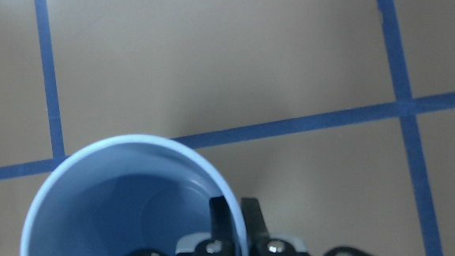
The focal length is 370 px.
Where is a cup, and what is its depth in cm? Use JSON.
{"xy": [132, 193], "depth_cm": 20.8}
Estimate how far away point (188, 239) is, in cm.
12.9
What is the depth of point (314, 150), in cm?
23.5
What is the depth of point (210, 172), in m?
0.145
